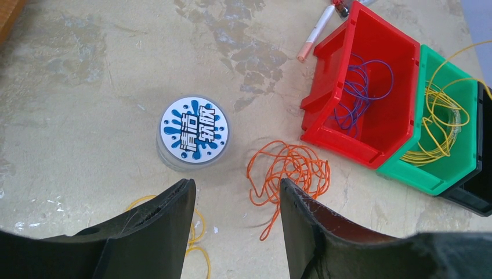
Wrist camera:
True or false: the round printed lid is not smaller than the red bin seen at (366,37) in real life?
false
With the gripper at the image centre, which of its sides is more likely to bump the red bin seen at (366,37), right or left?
right
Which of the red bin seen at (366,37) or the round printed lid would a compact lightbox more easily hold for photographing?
the round printed lid
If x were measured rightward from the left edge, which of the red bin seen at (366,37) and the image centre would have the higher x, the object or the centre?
the object
